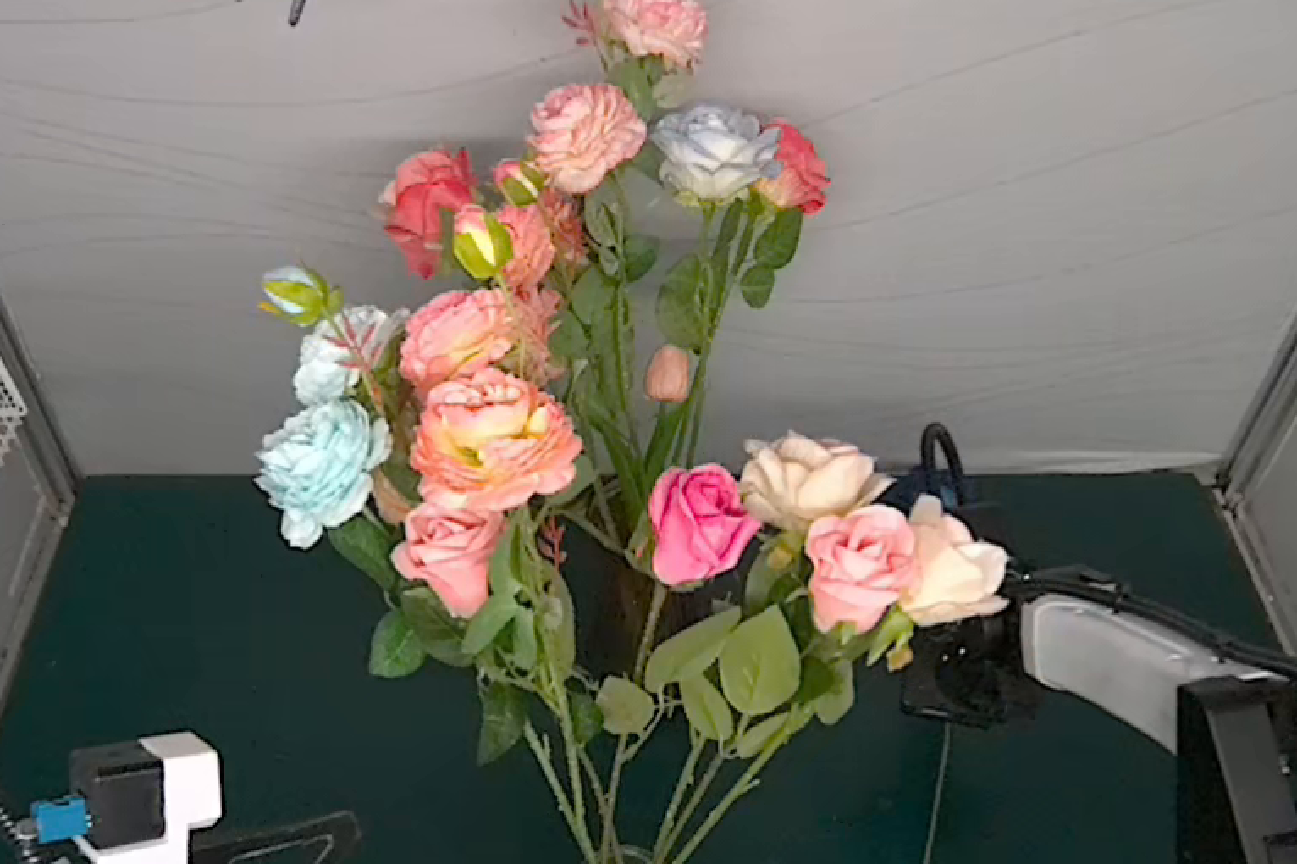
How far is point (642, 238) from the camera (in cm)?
84.4
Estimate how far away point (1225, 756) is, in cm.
57.6
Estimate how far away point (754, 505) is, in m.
0.663
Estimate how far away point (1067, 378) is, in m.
1.190
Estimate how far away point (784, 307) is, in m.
0.948
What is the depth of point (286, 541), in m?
0.619
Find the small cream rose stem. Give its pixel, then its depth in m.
(793, 478), 0.650 m
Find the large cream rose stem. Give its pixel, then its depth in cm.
(959, 580), 61.7 cm
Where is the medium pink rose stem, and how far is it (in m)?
(461, 602), 0.608 m
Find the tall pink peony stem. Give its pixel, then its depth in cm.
(588, 141), 76.0 cm
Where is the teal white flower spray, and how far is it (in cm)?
(320, 470), 59.6 cm
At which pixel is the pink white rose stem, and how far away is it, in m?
(862, 559), 0.591 m
